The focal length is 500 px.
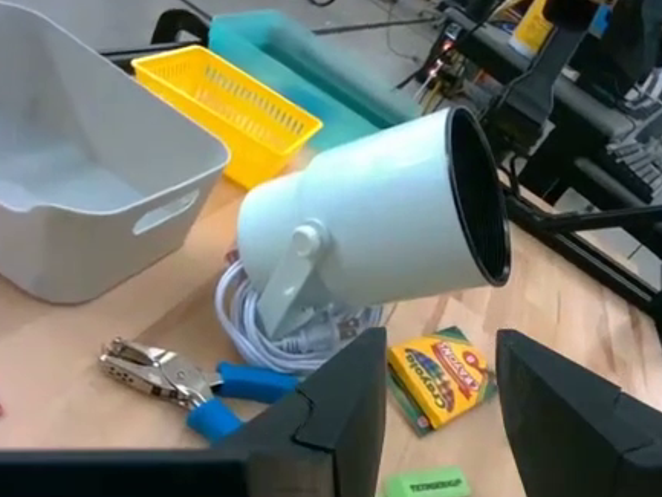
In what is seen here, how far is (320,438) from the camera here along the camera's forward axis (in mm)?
61

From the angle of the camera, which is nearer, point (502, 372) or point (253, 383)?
point (502, 372)

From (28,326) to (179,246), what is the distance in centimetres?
11.5

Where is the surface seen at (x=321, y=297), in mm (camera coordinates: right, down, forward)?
(-5, 33, 340)

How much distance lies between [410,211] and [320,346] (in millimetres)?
146

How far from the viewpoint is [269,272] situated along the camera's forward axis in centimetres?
33.4

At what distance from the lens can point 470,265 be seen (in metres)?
0.265

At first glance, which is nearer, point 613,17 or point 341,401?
point 341,401

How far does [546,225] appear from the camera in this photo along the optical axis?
2.435 feet

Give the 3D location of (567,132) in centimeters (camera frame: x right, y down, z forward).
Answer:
(57.7, -28.4, 114.7)

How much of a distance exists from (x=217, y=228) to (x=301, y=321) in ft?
0.421

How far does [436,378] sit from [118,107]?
34.0 cm

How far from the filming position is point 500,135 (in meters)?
0.681

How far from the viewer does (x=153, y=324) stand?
0.344 metres

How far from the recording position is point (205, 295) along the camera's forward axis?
1.235ft

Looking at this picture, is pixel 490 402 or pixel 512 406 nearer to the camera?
pixel 512 406

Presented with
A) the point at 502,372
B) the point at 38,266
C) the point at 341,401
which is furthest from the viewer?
the point at 38,266

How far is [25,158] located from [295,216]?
257mm

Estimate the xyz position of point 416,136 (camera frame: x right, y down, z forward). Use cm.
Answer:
(4.7, -6.0, 26.7)

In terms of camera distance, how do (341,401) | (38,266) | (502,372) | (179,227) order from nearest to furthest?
(341,401) → (502,372) → (38,266) → (179,227)

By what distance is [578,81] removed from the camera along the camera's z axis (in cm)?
115.9

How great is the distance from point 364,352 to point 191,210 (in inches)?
11.92

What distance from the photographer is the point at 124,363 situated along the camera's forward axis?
0.313 m
